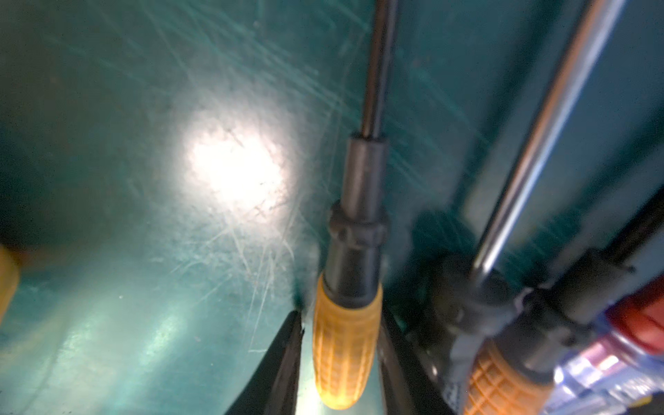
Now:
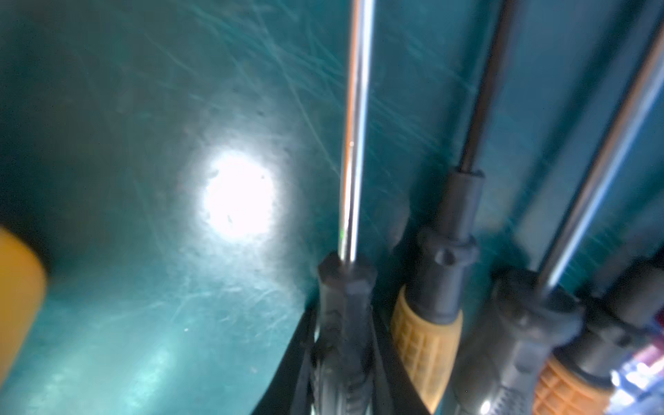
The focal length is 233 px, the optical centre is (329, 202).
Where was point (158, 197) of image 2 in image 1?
[48, 157]
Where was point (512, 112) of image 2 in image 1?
[435, 65]
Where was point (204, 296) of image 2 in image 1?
[128, 264]
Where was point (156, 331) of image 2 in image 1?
[94, 294]
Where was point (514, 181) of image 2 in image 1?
[445, 157]
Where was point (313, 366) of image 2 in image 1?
moved
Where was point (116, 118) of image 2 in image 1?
out of view
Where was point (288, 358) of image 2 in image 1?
on the gripper
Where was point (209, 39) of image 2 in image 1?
out of view
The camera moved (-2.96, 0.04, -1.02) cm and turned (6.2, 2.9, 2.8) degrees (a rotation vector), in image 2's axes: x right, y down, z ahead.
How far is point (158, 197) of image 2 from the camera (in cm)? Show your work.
Same point in image 1: (48, 157)
Lens distortion: small
With the camera's turn undone = (48, 157) rotated by (-6.2, -2.9, -2.8) degrees = (20, 195)
Disparity in x = 20 - 158 = -138 px
Pixels from centre = 20 - 329 = -309 px
Depth = (focal length * move right - pixels from centre * move ahead) / disparity = (233 * (-2.96) - (-309) * (-1.02)) / (-138) = (-689.68 - 315.18) / (-138) = -1004.86 / (-138) = 7.3 cm
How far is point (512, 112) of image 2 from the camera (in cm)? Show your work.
Same point in image 1: (435, 65)
Lens distortion: small, but non-square pixels can throw off triangulation
Depth: about 6.0 cm
